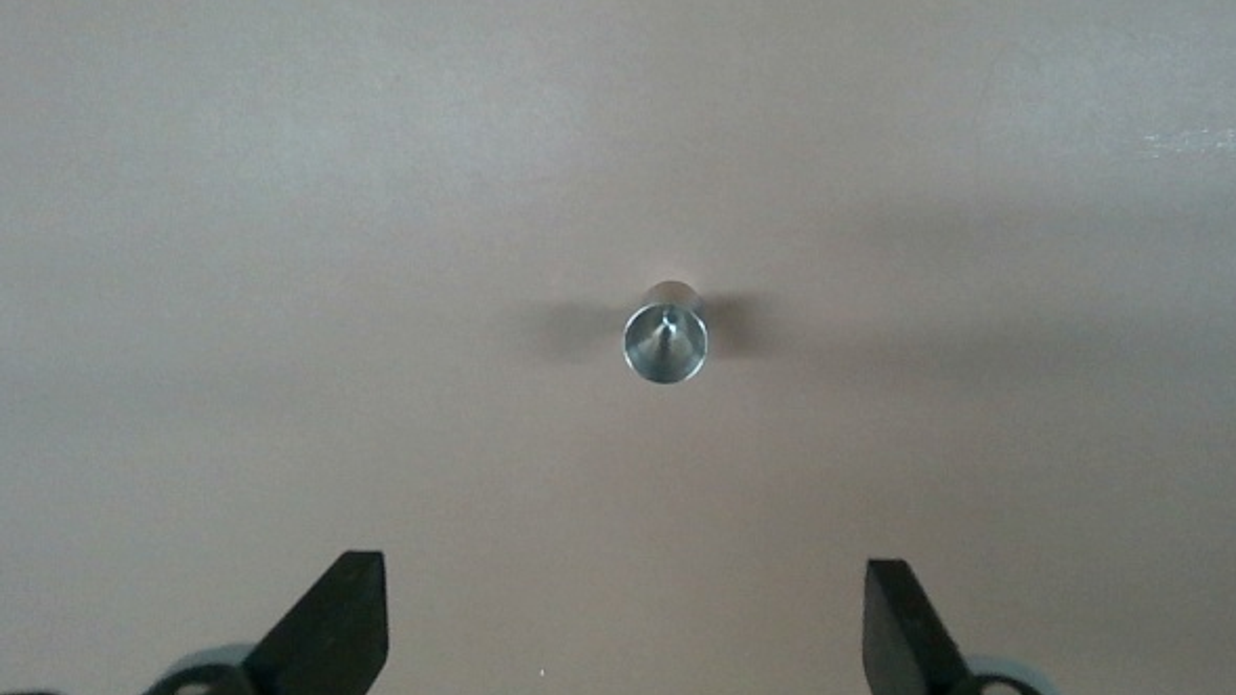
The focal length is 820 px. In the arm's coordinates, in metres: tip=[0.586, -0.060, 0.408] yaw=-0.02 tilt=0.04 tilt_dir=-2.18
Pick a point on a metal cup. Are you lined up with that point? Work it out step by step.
Metal cup: at (664, 334)
Going straight down, the gripper lands at: (672, 334)
Gap right in the picture ≈ -0.005 m
Gap up in the picture ≈ 0.000 m
Picture right, in the arm's axes = (cos(yaw), sin(yaw)) = (cos(-0.02), sin(-0.02)) = (1.000, -0.020)
Picture up, in the arm's axes = (-sin(yaw), cos(yaw)) = (0.020, 1.000)
Move = gap right * picture right + gap up * picture up = -0.005 * (1.000, -0.020) + 0.000 * (0.020, 1.000) = (-0.005, 0.000) m
New position = tip + move = (0.586, -0.060) + (-0.005, 0.000) = (0.581, -0.060) m
Length of the move = sqrt((-0.005)^2 + 0.000^2) = 0.005 m
Lined up (within 0.02 m)? 0.005 < 0.02, so yes
